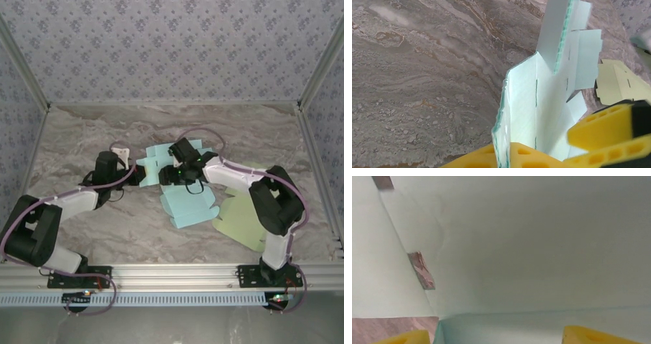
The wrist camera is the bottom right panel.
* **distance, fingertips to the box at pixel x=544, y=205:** 5cm
